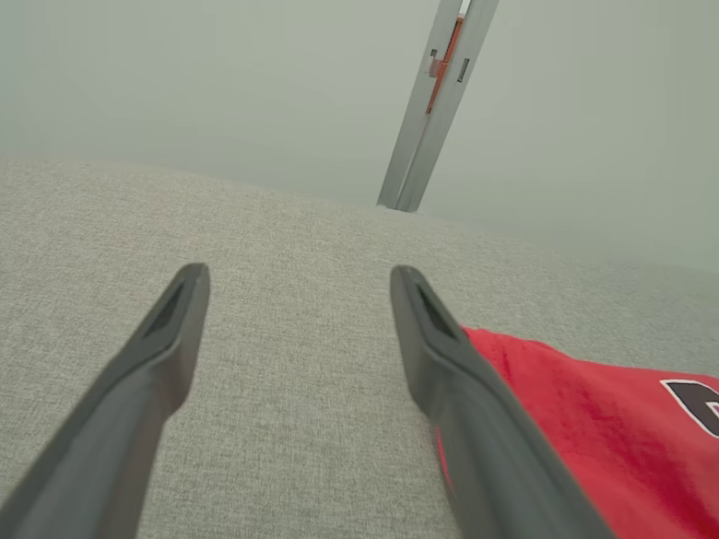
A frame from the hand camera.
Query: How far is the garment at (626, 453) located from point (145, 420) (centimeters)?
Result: It's about 23.5 cm.
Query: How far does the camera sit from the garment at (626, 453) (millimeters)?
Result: Around 230 mm.
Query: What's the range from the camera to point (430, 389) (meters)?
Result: About 0.083 m.
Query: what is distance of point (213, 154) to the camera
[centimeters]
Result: It's roughly 72.0 cm from the lens.
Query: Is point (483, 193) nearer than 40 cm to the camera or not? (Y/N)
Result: N
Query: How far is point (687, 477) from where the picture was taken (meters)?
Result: Estimated at 0.223 m.
